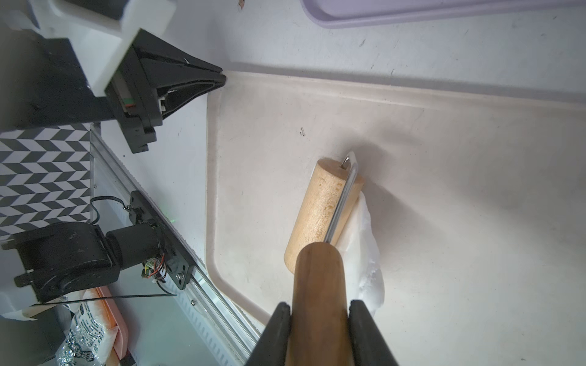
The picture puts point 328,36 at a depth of 0.167 m.
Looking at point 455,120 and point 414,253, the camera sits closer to point 455,120.
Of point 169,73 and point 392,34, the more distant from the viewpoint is point 169,73.
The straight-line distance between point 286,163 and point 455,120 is 0.139 m.
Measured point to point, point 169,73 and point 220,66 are 0.057 m apart.
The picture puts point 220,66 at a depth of 0.226 m.
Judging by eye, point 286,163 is 0.207 m from the camera.
